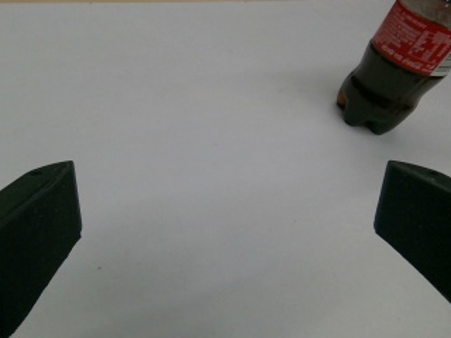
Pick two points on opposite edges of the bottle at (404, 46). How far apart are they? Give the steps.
Physical span: about 6.2 cm
Edge pixels: (381, 24), (441, 80)
Span in the image = sqrt((441 - 381)^2 + (80 - 24)^2) = 82 px
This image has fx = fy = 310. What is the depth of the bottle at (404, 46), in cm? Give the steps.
Depth = focal length * physical span / span in the image = 310 * 6.2 / 82 = 23.4 cm
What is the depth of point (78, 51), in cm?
26.5
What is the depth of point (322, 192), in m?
0.221
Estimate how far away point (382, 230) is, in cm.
9.3
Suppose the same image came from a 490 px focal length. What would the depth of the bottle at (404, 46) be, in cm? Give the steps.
Depth = focal length * physical span / span in the image = 490 * 6.2 / 82 = 37.0 cm
